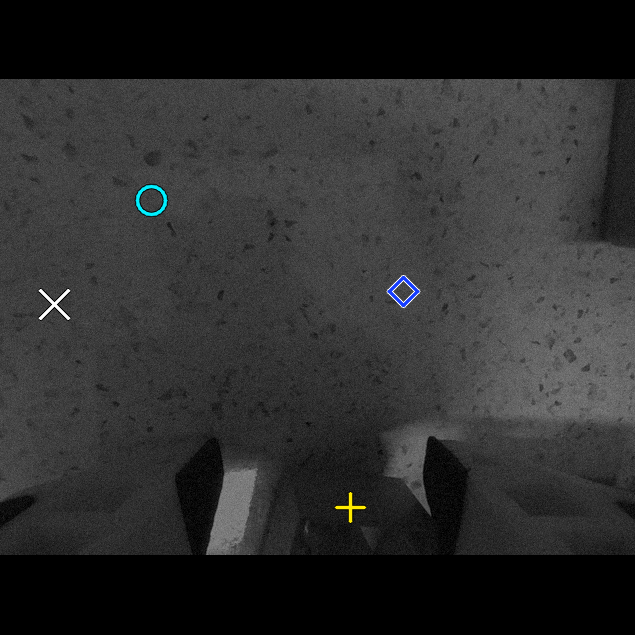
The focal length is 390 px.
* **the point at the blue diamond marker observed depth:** 9.7 centimetres
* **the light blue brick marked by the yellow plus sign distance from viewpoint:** 8.3 centimetres
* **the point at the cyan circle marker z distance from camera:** 8.1 centimetres
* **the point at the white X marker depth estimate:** 8.0 centimetres
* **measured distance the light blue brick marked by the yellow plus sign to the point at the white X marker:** 7.6 centimetres
